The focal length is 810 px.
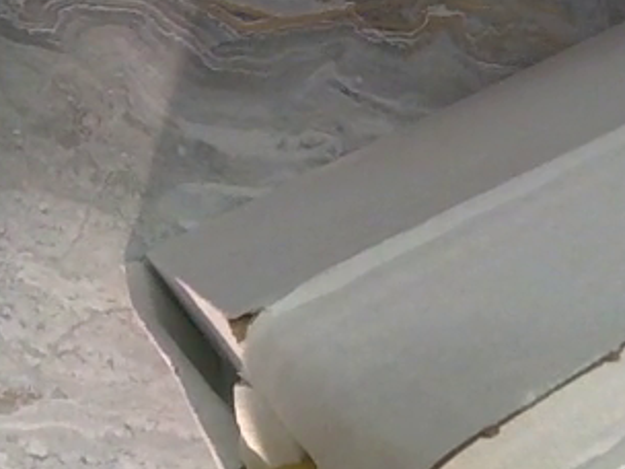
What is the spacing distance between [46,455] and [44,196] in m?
0.068

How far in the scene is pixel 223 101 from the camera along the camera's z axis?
0.702ft

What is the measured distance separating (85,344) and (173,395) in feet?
0.091

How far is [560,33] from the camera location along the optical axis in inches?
9.58

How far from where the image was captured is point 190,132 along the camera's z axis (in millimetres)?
212

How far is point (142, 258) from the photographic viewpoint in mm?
212

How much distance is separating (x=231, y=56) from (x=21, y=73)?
5.3cm

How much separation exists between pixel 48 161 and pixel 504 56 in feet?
0.437

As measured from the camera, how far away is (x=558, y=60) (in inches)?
9.39

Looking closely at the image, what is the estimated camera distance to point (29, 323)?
0.205 m

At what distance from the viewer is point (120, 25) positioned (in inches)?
8.02

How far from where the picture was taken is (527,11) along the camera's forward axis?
0.784ft

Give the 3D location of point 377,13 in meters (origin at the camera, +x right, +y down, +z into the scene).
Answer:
(0.018, -0.062, 0.224)

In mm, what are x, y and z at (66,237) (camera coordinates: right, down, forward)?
(-63, 1, 206)

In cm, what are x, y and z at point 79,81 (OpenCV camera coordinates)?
(-5.9, -3.9, 20.2)

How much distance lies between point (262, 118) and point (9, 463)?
11.1 centimetres

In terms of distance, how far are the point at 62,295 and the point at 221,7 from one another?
85 millimetres

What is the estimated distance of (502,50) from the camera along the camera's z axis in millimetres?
238
